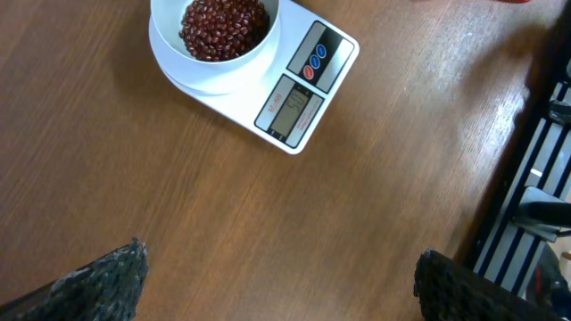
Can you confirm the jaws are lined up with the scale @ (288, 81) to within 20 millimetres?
Yes
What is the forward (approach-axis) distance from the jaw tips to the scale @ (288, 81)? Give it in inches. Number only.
10.3
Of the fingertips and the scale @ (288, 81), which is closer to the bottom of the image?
The fingertips
